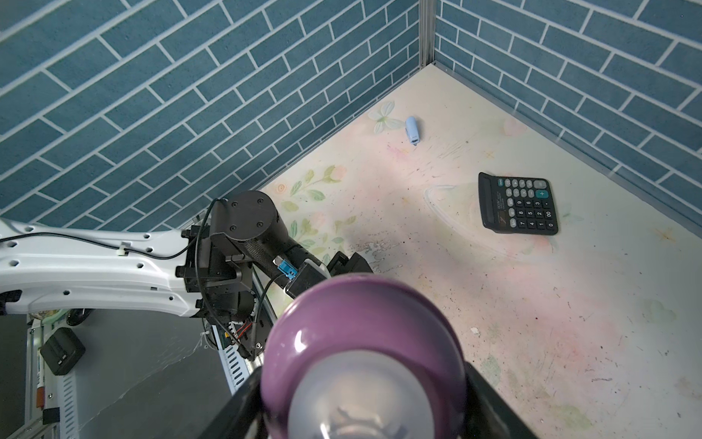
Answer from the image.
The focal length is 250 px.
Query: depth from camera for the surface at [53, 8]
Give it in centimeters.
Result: 37 cm from the camera.
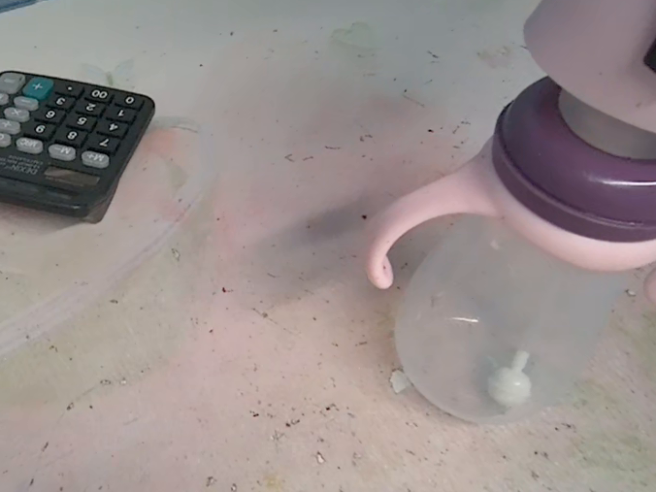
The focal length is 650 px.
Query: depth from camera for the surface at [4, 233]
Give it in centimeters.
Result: 34 cm from the camera.
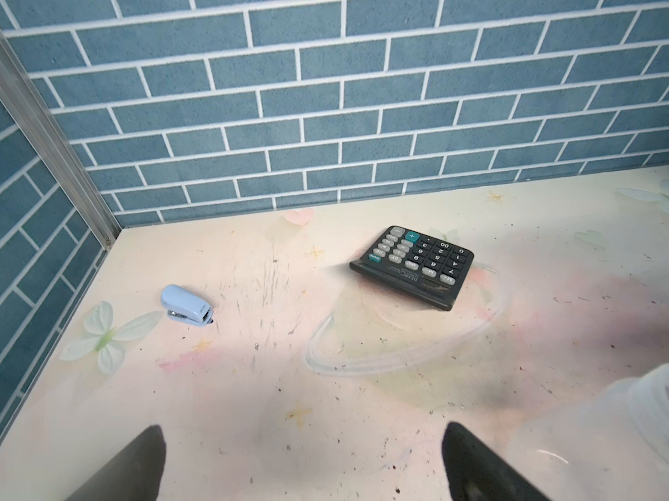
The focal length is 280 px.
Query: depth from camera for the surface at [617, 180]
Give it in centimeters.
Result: 55 cm from the camera.
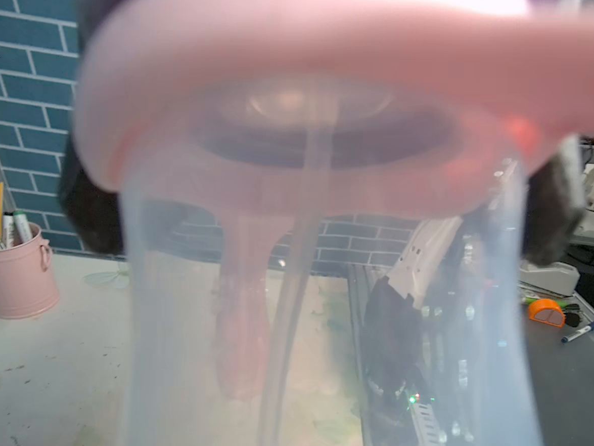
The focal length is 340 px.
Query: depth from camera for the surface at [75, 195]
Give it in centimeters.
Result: 7 cm from the camera.
